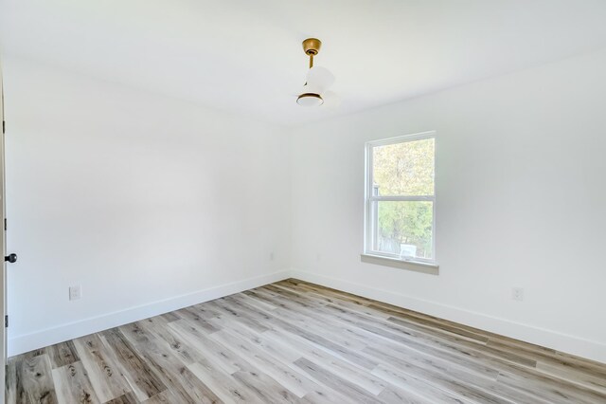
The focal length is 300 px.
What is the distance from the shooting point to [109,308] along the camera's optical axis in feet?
9.24

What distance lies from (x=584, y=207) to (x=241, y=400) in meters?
2.89

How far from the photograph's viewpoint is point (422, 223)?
129 inches

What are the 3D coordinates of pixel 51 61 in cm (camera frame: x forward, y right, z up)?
(242, -206, 115)

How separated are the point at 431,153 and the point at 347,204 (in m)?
1.22

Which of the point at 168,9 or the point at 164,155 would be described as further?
the point at 164,155

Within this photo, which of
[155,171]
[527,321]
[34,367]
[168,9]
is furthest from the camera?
[155,171]

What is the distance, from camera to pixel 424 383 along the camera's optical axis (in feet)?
6.60

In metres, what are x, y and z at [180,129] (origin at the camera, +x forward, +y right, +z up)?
(3.32, -1.38, 0.81)

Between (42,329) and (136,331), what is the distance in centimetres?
70

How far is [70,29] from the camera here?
199 cm

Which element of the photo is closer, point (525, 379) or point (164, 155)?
point (525, 379)

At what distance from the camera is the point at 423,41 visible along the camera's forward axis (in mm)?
2113

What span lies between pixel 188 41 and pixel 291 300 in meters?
2.87

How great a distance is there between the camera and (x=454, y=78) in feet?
8.99

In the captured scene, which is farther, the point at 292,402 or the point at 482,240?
the point at 482,240

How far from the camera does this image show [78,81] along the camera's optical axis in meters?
2.64

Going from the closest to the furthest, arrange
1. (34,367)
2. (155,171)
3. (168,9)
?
(168,9), (34,367), (155,171)

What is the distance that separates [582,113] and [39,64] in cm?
441

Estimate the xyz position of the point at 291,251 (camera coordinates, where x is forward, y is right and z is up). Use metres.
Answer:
(4.66, -0.19, -0.78)

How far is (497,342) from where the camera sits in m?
2.55

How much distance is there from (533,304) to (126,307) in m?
3.75

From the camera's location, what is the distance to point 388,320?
3.03m
